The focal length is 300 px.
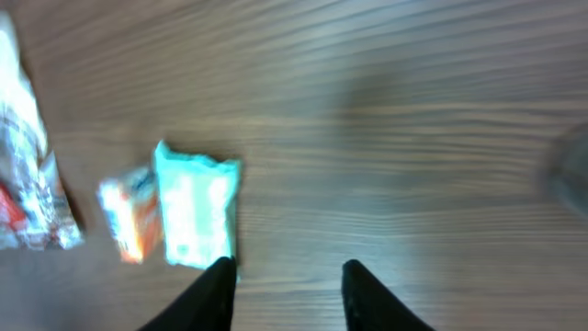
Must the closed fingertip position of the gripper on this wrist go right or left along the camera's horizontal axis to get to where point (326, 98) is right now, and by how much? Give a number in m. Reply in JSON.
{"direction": "right", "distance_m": 0.027}

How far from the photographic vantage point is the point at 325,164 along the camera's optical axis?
24.6 centimetres

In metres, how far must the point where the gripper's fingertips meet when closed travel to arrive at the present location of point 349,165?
0.16

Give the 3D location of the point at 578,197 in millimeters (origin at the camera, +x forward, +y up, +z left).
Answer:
(211, -24, -205)

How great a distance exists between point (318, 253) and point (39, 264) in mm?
371

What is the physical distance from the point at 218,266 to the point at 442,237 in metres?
0.22

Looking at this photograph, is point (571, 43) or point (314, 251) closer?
point (571, 43)

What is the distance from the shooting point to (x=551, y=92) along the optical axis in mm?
194

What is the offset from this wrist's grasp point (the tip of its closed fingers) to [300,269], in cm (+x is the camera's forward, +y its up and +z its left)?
(19.4, -6.7, -0.9)

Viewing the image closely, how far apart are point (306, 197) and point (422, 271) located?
121 millimetres

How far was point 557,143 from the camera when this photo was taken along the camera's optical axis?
203 mm

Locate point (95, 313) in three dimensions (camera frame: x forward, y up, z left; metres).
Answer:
(0.392, -0.199, 0.261)

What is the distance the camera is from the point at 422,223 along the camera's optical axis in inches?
9.64

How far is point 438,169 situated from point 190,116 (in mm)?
208

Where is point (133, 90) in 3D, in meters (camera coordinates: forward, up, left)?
(0.263, 0.065, 0.140)

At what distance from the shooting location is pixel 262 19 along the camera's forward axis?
0.22 m

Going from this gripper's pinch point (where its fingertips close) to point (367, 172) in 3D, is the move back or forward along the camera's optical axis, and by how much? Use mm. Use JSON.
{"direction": "forward", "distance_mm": 146}

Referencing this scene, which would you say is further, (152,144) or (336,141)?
(152,144)

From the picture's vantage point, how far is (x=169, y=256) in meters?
0.30

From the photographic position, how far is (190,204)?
26.1 cm

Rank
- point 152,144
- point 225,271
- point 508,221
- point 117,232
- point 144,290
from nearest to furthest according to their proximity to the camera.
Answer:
point 225,271
point 508,221
point 117,232
point 152,144
point 144,290

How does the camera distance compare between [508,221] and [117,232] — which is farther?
[117,232]

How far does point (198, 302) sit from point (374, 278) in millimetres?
44

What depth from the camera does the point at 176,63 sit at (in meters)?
0.24

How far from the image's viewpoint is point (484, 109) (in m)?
0.21

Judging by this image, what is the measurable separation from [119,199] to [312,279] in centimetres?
18.6

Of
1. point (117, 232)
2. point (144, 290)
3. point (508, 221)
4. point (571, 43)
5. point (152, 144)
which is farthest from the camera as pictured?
point (144, 290)
